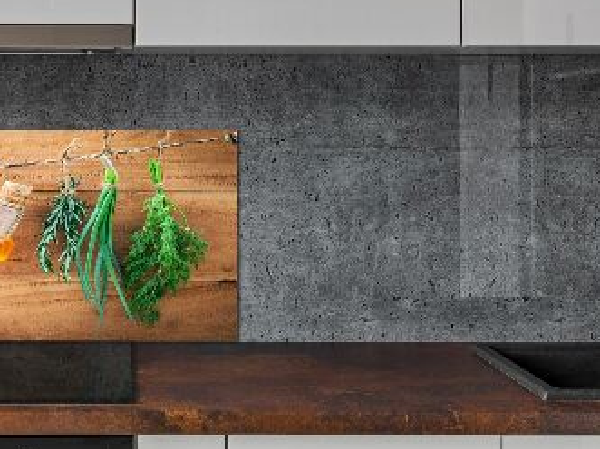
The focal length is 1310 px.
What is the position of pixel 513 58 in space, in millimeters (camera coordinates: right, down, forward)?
(392, -308, 2492)

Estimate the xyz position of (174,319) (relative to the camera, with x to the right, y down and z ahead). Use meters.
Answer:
(-0.23, 0.18, 2.43)

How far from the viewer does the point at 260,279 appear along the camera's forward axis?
2.45 metres

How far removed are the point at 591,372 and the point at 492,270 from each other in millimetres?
255

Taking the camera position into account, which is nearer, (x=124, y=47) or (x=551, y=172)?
(x=124, y=47)

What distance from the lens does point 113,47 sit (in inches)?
81.9

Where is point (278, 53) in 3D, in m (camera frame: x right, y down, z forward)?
(-0.04, -0.31, 2.36)

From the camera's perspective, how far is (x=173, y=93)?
241cm

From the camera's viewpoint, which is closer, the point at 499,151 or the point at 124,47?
the point at 124,47

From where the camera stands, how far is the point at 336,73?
2.45m

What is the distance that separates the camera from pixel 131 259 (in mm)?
2390

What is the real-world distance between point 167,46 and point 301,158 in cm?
46

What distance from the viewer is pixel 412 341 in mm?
2493

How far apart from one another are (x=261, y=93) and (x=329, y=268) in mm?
352

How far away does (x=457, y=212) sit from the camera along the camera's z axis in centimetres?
249

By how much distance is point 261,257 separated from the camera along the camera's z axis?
2452 mm

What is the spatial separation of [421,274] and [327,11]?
61 centimetres

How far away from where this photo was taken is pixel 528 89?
2.49m

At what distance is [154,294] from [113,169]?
244mm

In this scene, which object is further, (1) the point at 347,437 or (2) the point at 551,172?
(2) the point at 551,172

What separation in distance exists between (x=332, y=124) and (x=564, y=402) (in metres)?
0.78
